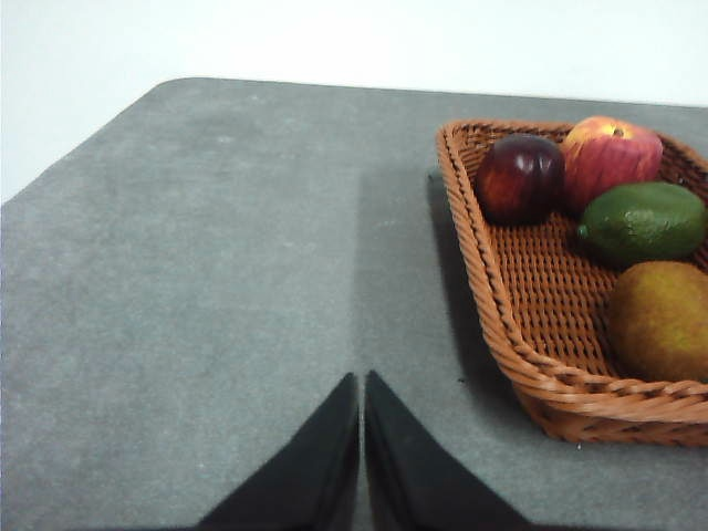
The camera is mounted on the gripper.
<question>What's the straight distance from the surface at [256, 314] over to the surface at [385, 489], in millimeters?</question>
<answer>219</answer>
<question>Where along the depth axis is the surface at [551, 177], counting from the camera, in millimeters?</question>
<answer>353</answer>
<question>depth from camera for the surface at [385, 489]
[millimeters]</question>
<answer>91</answer>
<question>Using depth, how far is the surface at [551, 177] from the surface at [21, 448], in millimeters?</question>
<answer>342</answer>
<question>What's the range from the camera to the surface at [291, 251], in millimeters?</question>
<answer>355</answer>
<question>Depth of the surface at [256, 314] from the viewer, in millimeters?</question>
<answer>299</answer>
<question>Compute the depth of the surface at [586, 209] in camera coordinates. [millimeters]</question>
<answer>334</answer>
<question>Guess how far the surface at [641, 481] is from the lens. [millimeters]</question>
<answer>221</answer>
